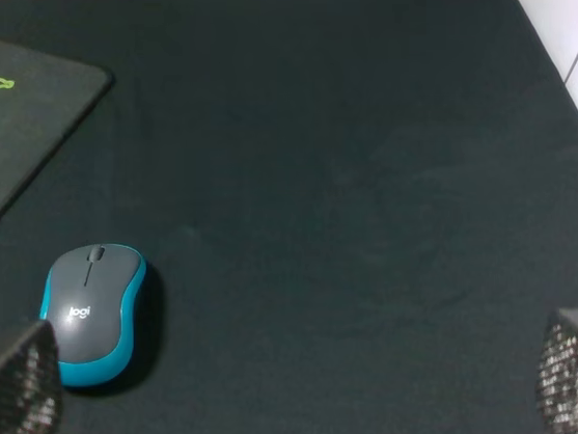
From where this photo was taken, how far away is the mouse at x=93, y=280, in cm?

Roughly 38 centimeters from the viewpoint.

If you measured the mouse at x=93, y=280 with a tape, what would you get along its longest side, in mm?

Looks like 87 millimeters.

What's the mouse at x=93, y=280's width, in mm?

Roughly 54 millimeters.

